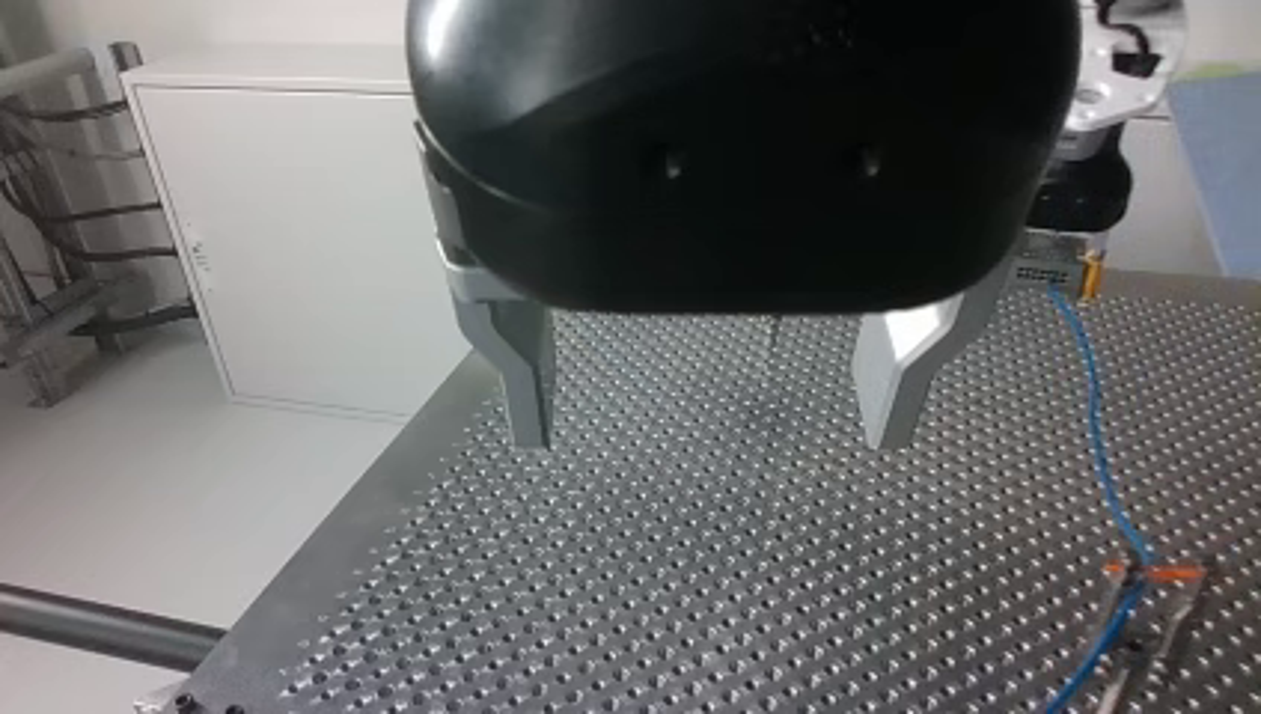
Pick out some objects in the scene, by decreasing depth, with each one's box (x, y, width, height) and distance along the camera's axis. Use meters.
1. black metal pipe: [71, 303, 128, 33]; 2.184 m
2. gray metal frame: [0, 42, 140, 366]; 2.021 m
3. white metal cabinet: [128, 48, 339, 371]; 1.679 m
4. gray metal frame: [184, 274, 1077, 440]; 0.596 m
5. black metal pipe: [0, 583, 226, 89]; 0.572 m

